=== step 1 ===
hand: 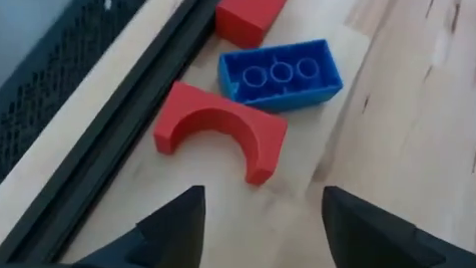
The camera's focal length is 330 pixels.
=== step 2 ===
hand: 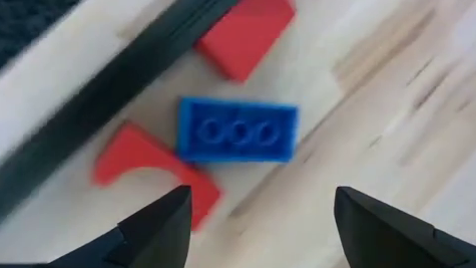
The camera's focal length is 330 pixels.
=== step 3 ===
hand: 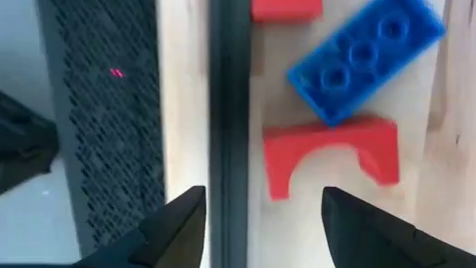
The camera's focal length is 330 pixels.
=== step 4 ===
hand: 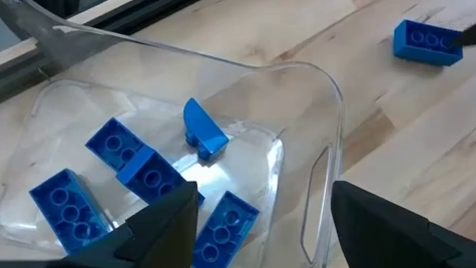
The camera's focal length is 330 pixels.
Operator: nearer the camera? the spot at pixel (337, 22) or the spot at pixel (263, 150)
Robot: It looks like the spot at pixel (263, 150) is nearer.
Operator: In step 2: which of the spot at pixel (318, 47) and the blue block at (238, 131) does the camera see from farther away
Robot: The spot at pixel (318, 47) is the farther one.
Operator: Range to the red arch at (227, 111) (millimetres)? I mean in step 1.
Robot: About 160 mm.
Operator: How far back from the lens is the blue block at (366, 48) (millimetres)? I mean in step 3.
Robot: About 149 mm.
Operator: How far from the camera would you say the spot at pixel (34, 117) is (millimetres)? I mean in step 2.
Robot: About 142 mm.
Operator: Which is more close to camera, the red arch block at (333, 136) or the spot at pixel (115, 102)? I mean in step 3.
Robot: The red arch block at (333, 136), it seems.
